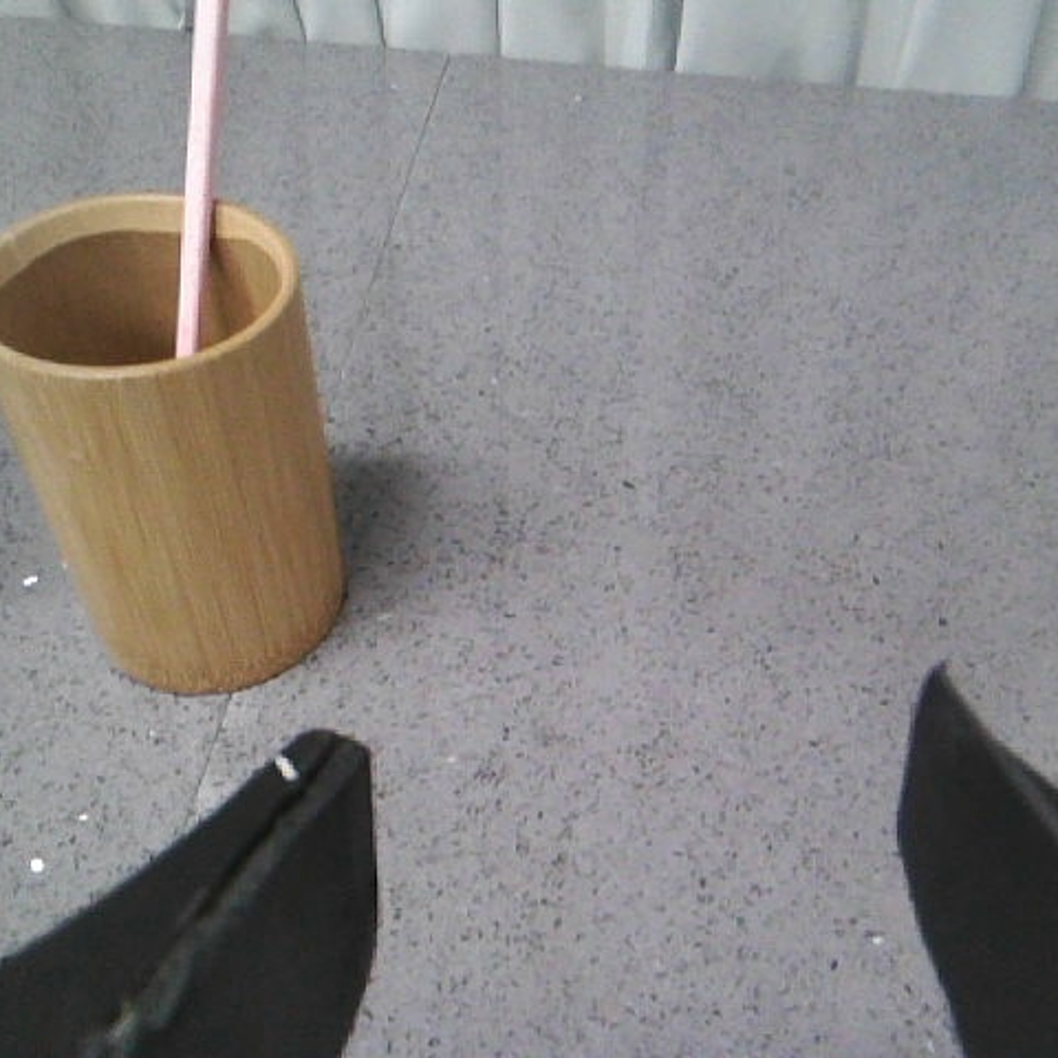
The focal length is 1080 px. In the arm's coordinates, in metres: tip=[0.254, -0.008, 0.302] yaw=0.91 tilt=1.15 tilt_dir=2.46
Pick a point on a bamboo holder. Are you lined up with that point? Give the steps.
Bamboo holder: at (179, 472)
Where the gripper would land if it went straight down: below the image
Gap right in the image ≈ -0.111 m
Gap up in the image ≈ 0.143 m
Image right, in the arm's axes = (cos(yaw), sin(yaw)) = (cos(0.91), sin(0.91)) = (0.614, 0.790)
Image up, in the arm's axes = (-sin(yaw), cos(yaw)) = (-0.790, 0.614)
Move = gap right * image right + gap up * image up = -0.111 * (0.614, 0.790) + 0.143 * (-0.790, 0.614) = (-0.181, 0.000) m
Goal = tip + move = (0.254, -0.008) + (-0.181, 0.000) = (0.073, -0.008) m
Length of the move = sqrt((-0.181)^2 + 0.000^2) = 0.181 m
Lined up (within 0.02 m)? 0.181 >= 0.02, so no
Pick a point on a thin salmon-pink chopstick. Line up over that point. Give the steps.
Thin salmon-pink chopstick: at (208, 49)
Where the gripper would land if it went straight down: below the image
Gap right in the image ≈ -0.109 m
Gap up in the image ≈ 0.228 m
Image right, in the arm's axes = (cos(yaw), sin(yaw)) = (cos(0.91), sin(0.91)) = (0.614, 0.790)
Image up, in the arm's axes = (-sin(yaw), cos(yaw)) = (-0.790, 0.614)
Move = gap right * image right + gap up * image up = -0.109 * (0.614, 0.790) + 0.228 * (-0.790, 0.614) = (-0.247, 0.054) m
Goal = tip + move = (0.254, -0.008) + (-0.247, 0.054) = (0.007, 0.046) m
Length of the move = sqrt((-0.247)^2 + 0.054^2) = 0.253 m
Already lined up (within 0.02 m)? 0.253 >= 0.02, so no
